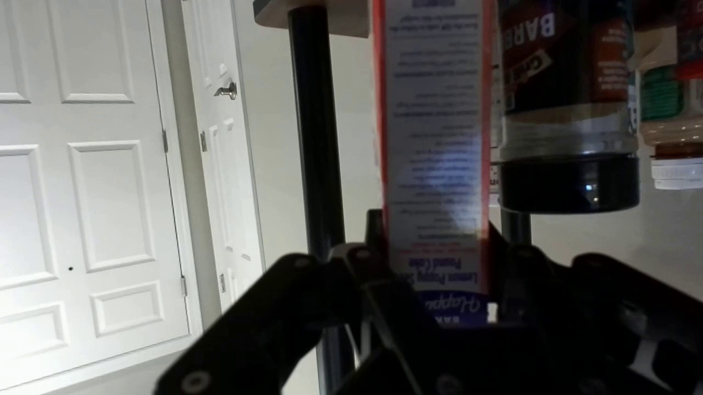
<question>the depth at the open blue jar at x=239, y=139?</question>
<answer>not in frame</answer>
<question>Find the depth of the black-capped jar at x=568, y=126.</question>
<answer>approximately 15.9cm</answer>
